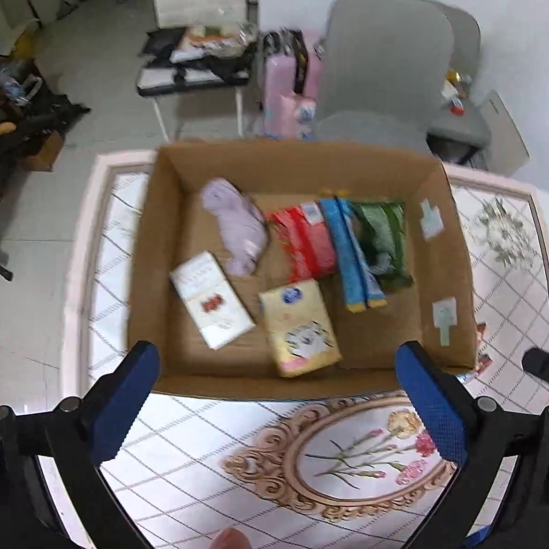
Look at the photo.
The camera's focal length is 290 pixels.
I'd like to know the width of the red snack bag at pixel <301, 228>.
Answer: 5.7cm
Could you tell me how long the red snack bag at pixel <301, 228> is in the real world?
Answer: 9.4cm
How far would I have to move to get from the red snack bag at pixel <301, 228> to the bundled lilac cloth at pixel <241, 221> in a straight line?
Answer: 7.3cm
